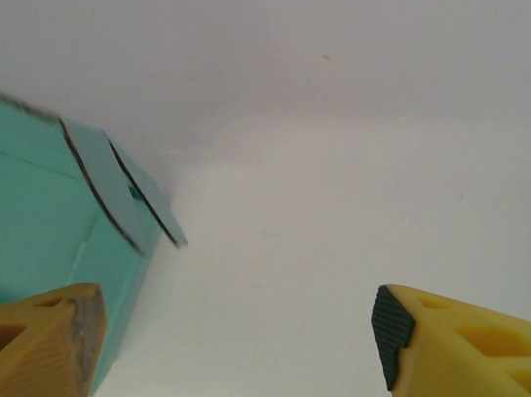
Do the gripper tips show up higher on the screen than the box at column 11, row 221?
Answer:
No.
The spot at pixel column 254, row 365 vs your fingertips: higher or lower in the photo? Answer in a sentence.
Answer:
The spot at pixel column 254, row 365 is lower in the photo.
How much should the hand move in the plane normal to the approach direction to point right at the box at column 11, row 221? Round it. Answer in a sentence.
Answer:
The in-plane displacement from the gripper axis to the box at column 11, row 221 amounts to 14 centimeters left and 6 centimeters down.
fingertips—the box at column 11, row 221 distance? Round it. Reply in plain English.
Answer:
Straight-line range from the fingertips to the box at column 11, row 221: 20 centimeters.
